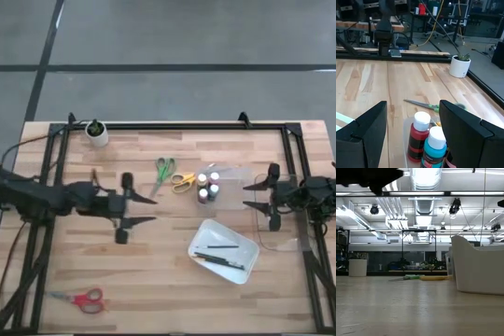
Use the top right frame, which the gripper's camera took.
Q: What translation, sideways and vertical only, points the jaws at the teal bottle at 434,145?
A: 3.7 cm to the right, 11.0 cm down
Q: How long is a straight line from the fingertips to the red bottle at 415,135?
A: around 15.6 cm
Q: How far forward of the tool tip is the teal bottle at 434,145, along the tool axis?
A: around 8.3 cm
